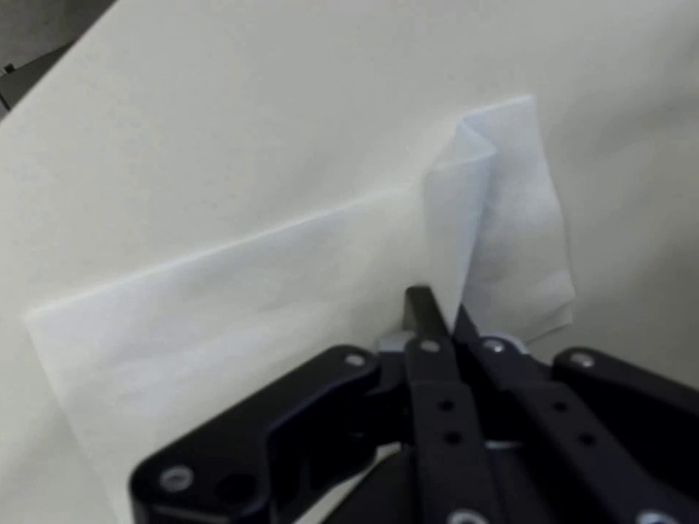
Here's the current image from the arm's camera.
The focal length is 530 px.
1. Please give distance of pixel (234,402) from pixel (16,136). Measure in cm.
10.2 cm
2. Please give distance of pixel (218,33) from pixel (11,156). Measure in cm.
6.8 cm
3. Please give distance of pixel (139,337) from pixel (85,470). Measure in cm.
4.6 cm
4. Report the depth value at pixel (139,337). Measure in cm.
16.3 cm
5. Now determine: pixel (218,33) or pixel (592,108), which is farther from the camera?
Pixel (592,108)
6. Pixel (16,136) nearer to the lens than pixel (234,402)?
Yes
